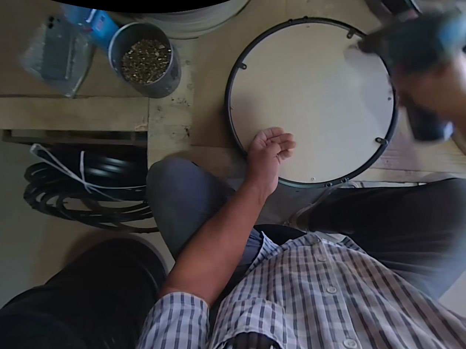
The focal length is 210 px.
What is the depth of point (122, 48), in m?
0.440
